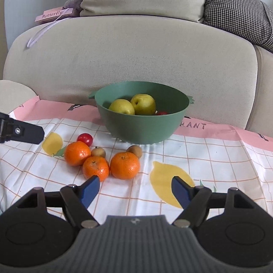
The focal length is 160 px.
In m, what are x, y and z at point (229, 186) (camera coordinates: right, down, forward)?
(0.170, 0.090, 0.241)

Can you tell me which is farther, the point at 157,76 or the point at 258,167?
the point at 157,76

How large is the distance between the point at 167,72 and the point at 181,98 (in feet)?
0.357

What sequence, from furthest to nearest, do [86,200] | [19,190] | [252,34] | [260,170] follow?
[252,34] > [260,170] > [19,190] > [86,200]

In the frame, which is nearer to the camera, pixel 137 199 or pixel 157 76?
pixel 137 199

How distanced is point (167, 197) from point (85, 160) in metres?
0.142

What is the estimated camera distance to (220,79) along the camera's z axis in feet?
1.272

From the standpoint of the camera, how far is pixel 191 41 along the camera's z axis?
1.205 feet

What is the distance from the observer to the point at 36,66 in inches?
17.28

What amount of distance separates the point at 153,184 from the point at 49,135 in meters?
0.248

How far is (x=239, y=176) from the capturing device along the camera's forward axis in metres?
0.254

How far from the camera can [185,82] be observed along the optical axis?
1.328ft

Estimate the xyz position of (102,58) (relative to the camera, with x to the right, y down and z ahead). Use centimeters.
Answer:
(-9.9, -22.6, 40.8)

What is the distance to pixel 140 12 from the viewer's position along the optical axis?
37.8cm

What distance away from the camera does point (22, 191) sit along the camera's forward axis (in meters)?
0.211

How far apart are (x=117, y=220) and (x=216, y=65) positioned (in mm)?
464

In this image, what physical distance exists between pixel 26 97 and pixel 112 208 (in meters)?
0.497

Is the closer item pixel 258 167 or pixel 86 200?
pixel 86 200

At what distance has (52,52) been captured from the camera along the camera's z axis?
416mm

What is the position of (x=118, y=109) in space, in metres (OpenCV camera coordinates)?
(-0.038, -0.055, 0.321)

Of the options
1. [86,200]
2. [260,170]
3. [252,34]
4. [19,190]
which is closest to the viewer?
[86,200]

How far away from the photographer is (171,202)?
0.224 meters

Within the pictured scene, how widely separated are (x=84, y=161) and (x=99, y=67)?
295 millimetres
